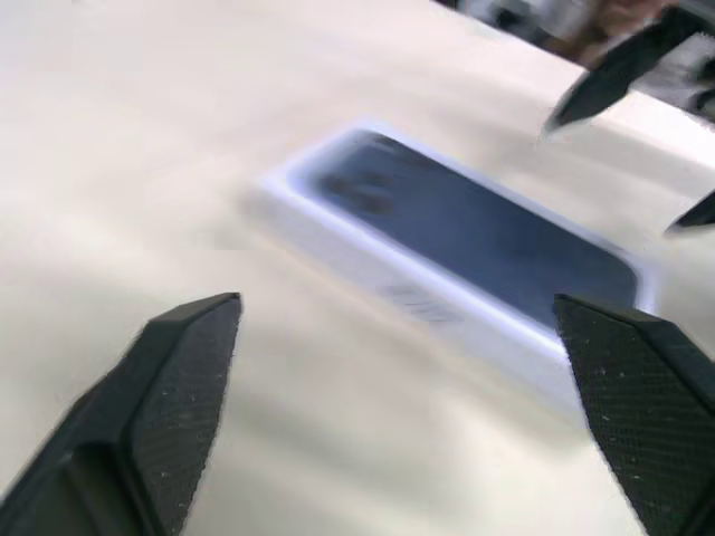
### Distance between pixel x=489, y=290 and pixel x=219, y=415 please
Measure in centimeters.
The distance is about 12.3 cm.

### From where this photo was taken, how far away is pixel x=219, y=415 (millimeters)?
It's 87 mm away.

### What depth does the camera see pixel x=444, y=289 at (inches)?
The camera is 7.0 in from pixel x=444, y=289.

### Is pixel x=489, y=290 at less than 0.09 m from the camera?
nope

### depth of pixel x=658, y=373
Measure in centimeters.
It's 6.6 cm away.

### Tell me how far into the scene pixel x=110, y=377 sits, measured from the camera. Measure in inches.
Roughly 2.5 in.

